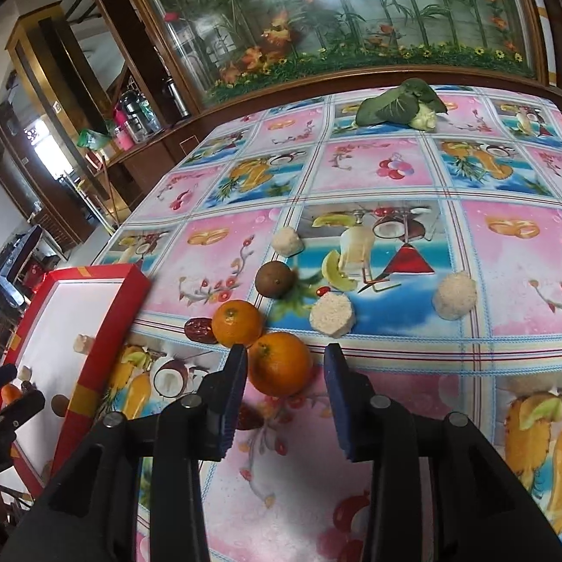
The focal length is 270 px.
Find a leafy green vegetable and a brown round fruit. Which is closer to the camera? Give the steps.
Leafy green vegetable: pixel (399, 104), depth ≈ 27.8 cm
Brown round fruit: pixel (273, 278), depth ≈ 17.3 cm
Depths: 17.3 < 27.8
Closer: brown round fruit
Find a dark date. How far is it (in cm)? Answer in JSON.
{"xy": [198, 330], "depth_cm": 17.1}
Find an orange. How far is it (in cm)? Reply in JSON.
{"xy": [280, 363], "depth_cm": 12.3}
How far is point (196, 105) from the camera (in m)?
1.152
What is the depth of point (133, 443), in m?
0.061
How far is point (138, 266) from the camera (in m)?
0.285
